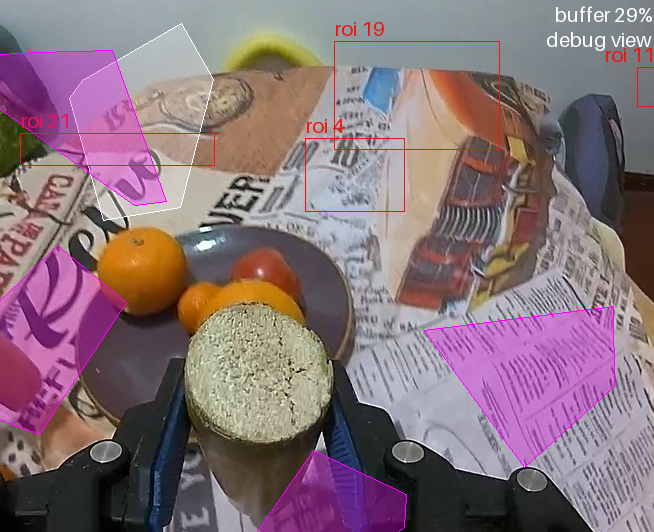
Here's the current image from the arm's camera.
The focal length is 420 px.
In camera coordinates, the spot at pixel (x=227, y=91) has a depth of 57.0cm.
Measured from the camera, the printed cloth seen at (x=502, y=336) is 26.7cm away.
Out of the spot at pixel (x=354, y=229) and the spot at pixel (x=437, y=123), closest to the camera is the spot at pixel (x=354, y=229).
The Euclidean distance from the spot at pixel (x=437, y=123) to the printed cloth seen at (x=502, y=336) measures 28.0cm.
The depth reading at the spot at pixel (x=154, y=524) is 6.1cm.
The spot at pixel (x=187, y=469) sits 21.0cm from the camera.
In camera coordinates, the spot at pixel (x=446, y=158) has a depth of 41.7cm.
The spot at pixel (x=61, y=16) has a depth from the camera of 108.6cm.
